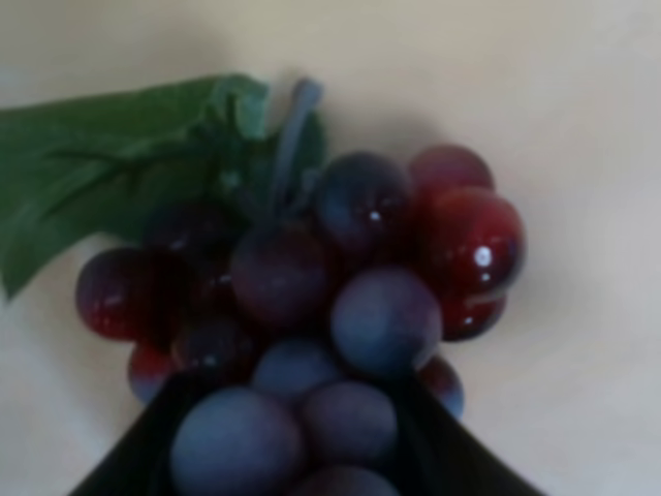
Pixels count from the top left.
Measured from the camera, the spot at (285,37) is 13.9 centimeters away.
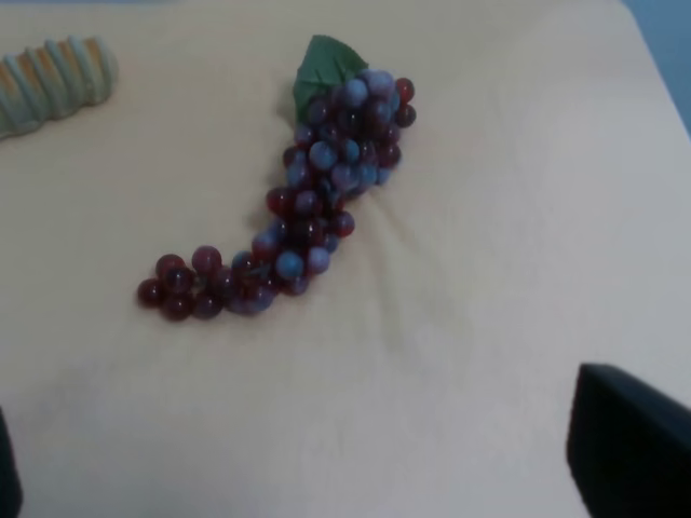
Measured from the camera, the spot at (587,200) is 47.2 centimeters away.
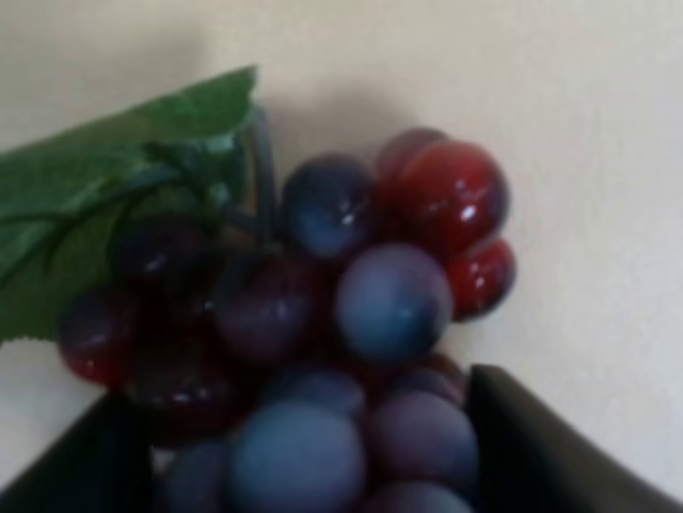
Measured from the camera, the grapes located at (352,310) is 9.9 centimeters away.
